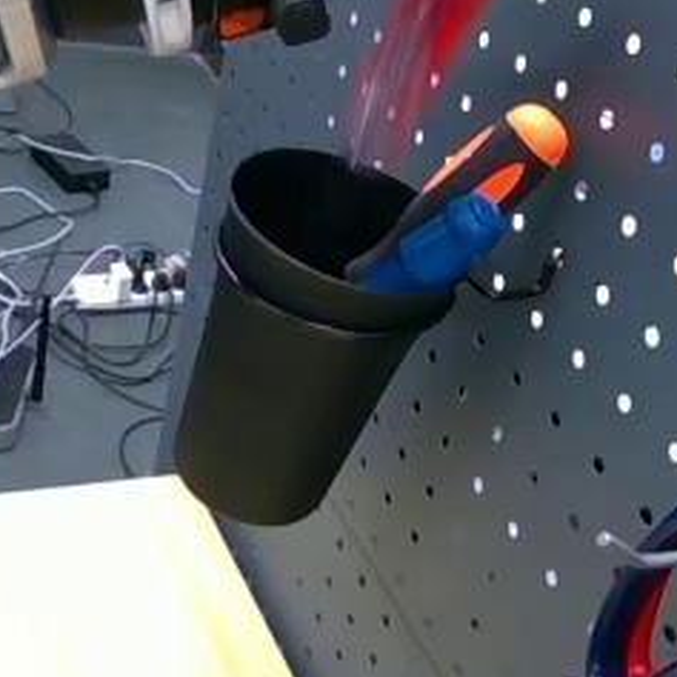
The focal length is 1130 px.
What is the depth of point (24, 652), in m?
0.540
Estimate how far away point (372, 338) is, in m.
0.325
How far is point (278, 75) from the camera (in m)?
0.543
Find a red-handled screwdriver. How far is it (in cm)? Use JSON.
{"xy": [435, 32], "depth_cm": 33.1}
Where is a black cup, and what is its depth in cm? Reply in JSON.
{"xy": [295, 341], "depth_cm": 32.9}
